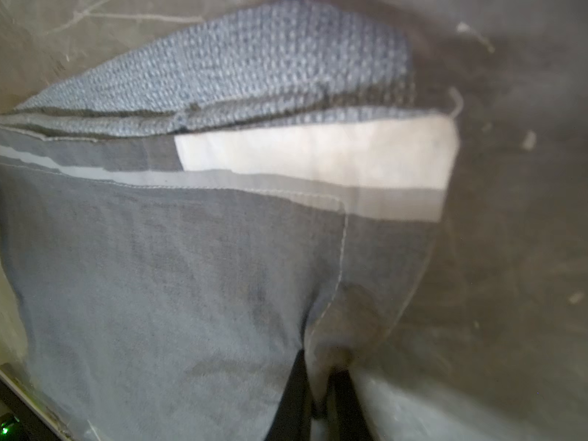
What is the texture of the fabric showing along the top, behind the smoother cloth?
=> A coarse, bumpy weave
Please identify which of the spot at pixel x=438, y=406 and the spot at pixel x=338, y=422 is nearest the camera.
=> The spot at pixel x=338, y=422
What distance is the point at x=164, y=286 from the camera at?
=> Approx. 116 mm
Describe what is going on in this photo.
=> A piece of cloth with pale bands near its upper edge lies on a dull, marked surface, with a rougher piece of fabric showing behind it. Dark gripper fingers at the bottom are bunching up part of the cloth.
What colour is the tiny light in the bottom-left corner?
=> The tiny light is green.
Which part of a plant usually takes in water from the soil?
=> The roots
